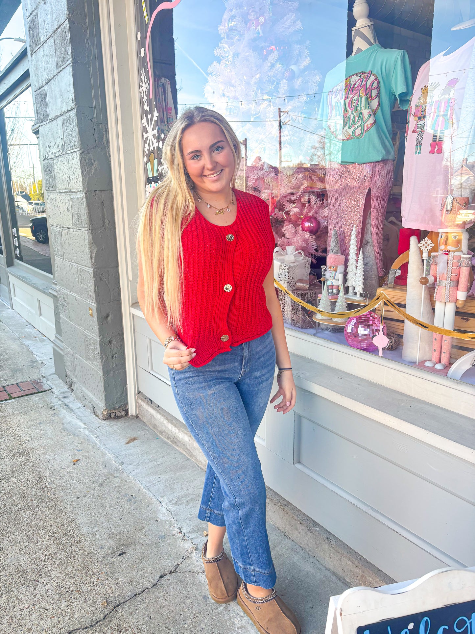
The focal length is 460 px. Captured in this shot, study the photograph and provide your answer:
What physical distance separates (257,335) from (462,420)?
0.73 metres

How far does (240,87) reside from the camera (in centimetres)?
241

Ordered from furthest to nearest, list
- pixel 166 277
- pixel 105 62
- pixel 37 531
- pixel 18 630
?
pixel 105 62
pixel 37 531
pixel 18 630
pixel 166 277

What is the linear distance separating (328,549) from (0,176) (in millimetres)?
7012

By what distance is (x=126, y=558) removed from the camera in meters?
2.06

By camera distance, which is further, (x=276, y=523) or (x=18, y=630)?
(x=276, y=523)

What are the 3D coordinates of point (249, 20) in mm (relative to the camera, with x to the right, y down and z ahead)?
(58, -1454, 2285)

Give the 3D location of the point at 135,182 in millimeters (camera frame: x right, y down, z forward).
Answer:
(-675, -892, 3092)

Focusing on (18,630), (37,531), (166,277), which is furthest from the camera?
(37,531)

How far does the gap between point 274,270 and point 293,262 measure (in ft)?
0.49

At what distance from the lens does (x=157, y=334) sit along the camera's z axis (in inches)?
59.6

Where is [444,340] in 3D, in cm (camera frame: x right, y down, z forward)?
(74, 8, 167)

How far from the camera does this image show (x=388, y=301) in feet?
6.11

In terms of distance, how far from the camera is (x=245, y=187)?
2463 millimetres

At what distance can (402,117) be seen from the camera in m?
1.69

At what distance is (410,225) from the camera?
173 centimetres

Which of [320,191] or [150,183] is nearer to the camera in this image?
[320,191]

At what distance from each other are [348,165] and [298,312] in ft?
2.31

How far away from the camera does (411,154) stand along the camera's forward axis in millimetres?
1673

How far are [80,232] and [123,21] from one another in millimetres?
1339

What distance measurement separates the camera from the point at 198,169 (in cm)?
144

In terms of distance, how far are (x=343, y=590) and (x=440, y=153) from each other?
168 cm
